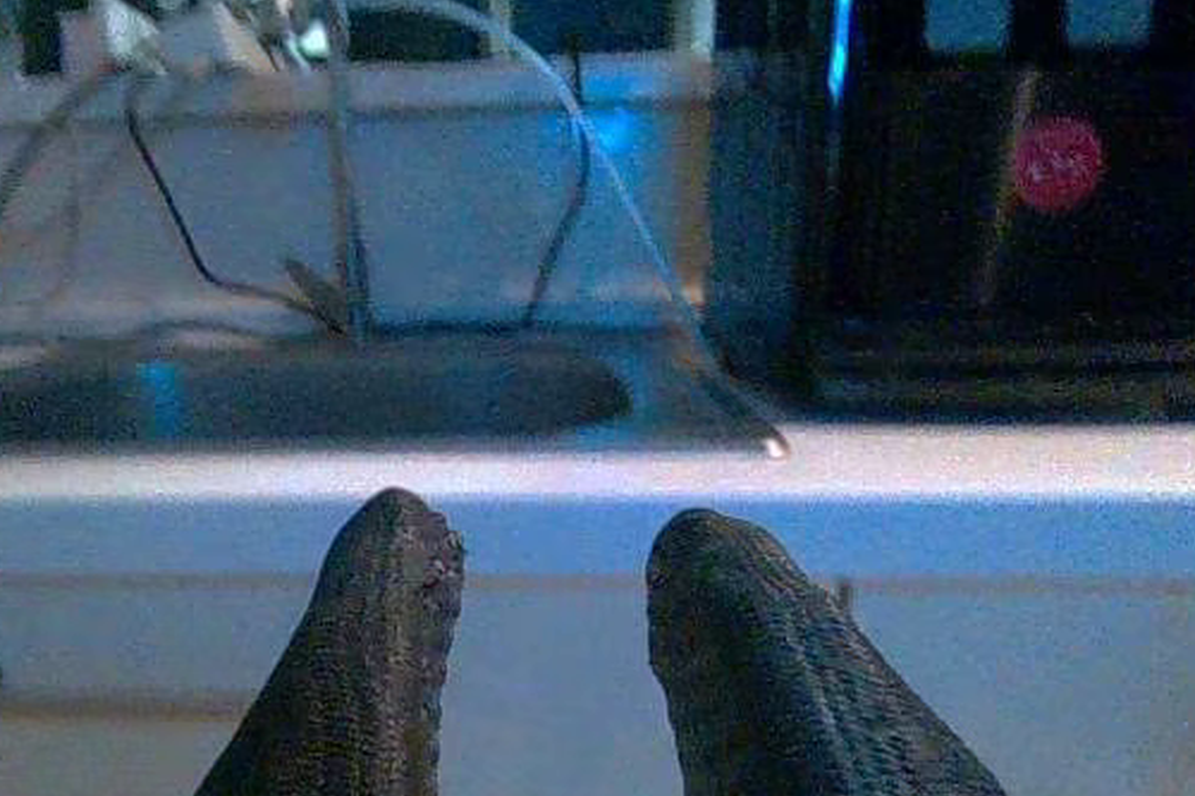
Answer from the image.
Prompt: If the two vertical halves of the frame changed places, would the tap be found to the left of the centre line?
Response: no

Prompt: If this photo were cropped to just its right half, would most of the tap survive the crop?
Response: no

